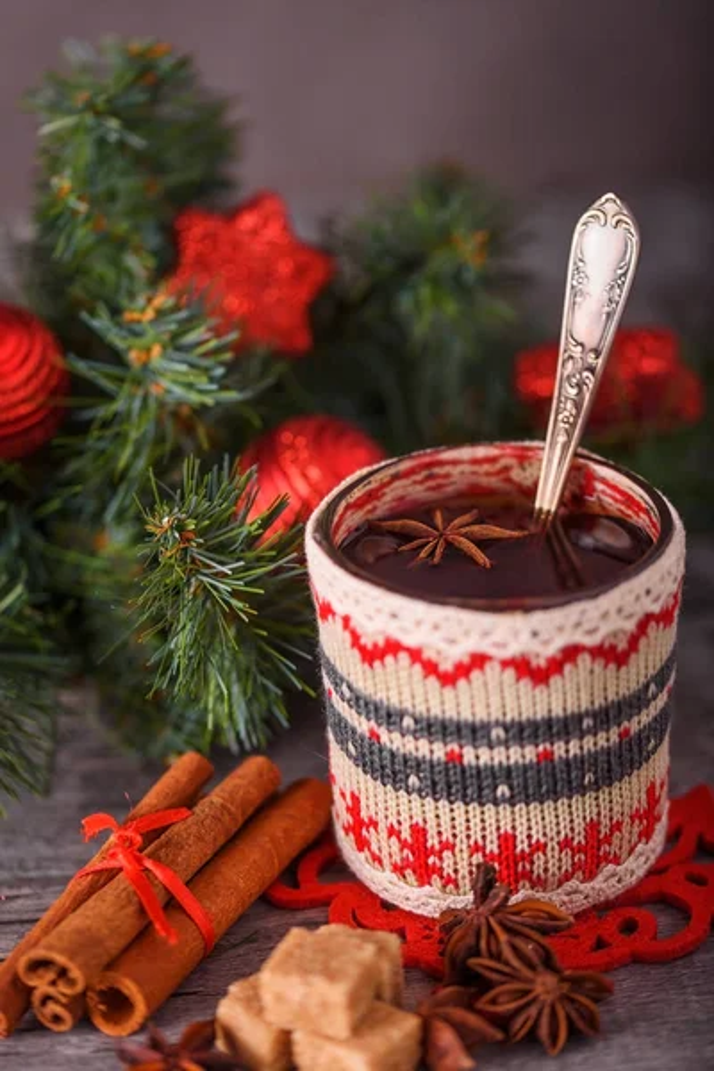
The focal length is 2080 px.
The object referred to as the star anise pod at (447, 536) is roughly 35 millimetres long.
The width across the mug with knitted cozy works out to 75 millimetres.
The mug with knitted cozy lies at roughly 438 millimetres from the camera.
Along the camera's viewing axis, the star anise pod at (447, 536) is 469 millimetres out.
